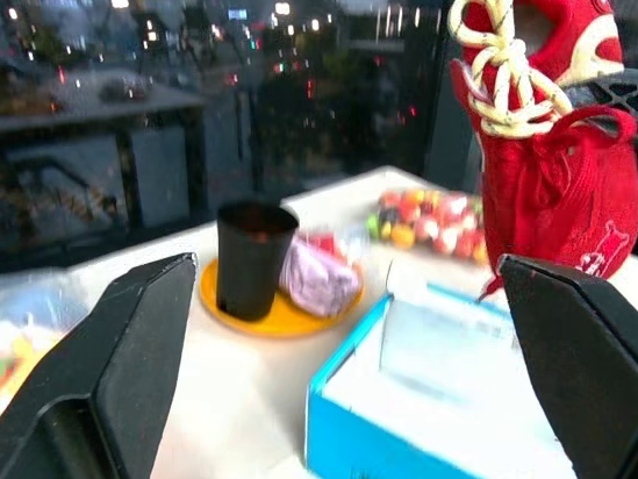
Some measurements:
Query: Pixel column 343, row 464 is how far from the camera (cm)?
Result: 30.9
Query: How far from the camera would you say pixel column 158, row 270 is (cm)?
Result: 8.7
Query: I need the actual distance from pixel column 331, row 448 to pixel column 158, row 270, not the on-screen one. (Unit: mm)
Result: 263
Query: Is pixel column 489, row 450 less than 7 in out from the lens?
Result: Nope.
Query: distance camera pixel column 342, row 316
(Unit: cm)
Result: 48.4
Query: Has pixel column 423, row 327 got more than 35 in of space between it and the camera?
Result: Nope.
